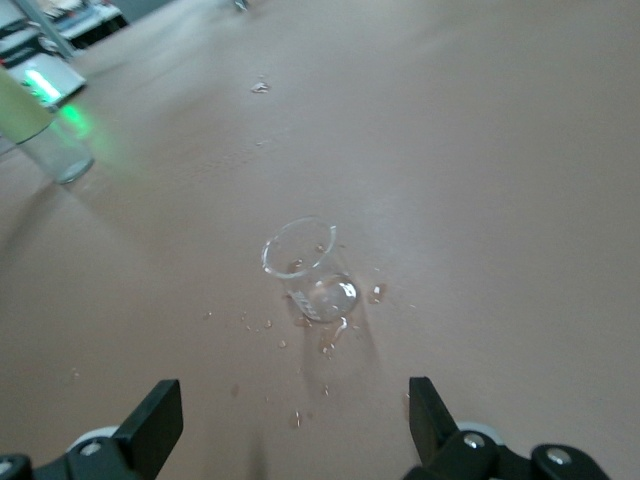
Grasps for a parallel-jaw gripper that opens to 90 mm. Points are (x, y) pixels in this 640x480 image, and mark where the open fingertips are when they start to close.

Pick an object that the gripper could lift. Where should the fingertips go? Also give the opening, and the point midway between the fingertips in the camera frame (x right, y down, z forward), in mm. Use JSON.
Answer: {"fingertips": [[284, 316], [357, 248]], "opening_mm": 71, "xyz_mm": [0, 28, 272]}

